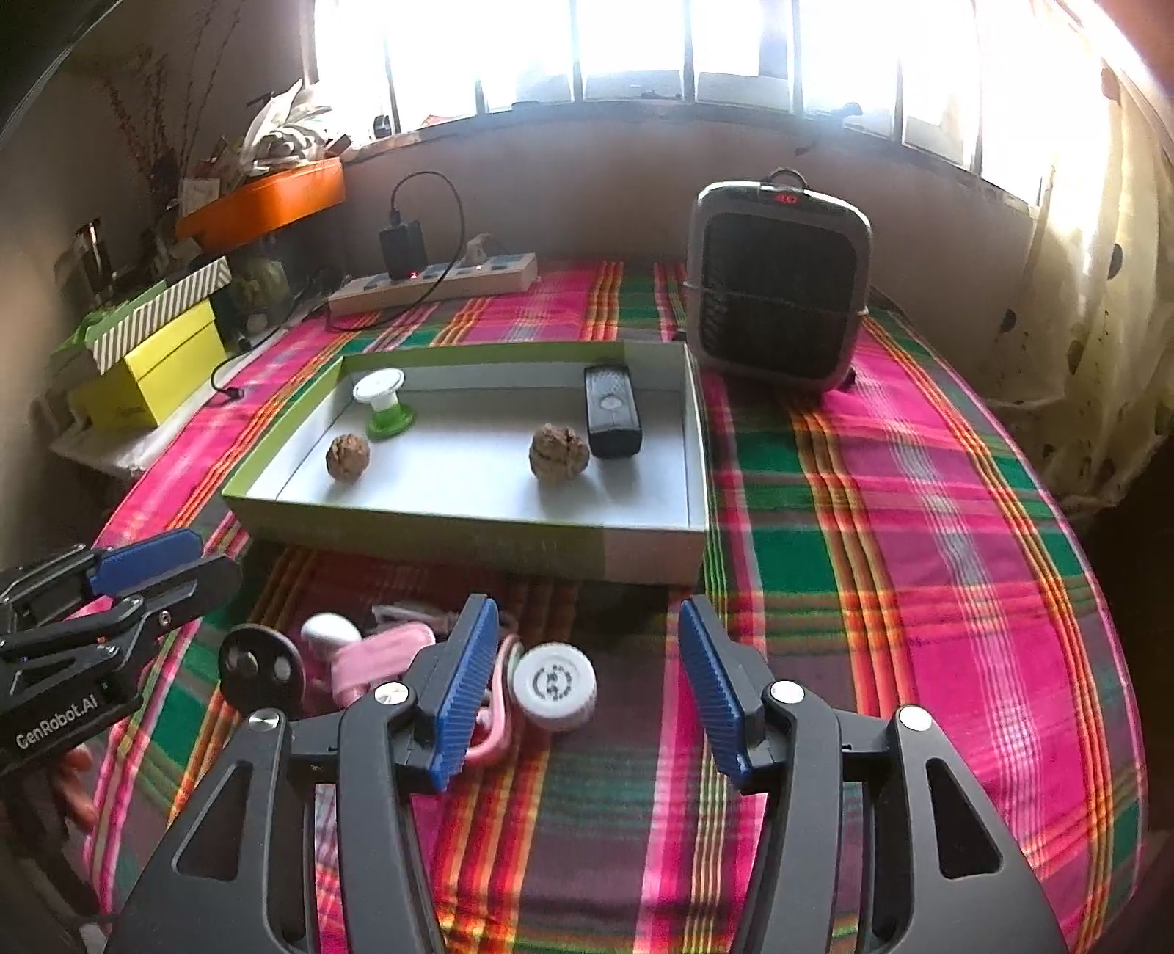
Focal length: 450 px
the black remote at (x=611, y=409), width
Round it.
I'd say 3 cm.
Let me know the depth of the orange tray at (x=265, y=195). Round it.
Estimated at 37 cm.
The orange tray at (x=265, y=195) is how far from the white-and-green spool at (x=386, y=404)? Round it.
Approximately 44 cm.
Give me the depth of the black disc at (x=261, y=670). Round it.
The camera is 13 cm from the black disc at (x=261, y=670).
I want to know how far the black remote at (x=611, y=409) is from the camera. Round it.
23 cm, roughly.
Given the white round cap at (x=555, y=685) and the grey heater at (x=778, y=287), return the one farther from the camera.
The more distant is the grey heater.
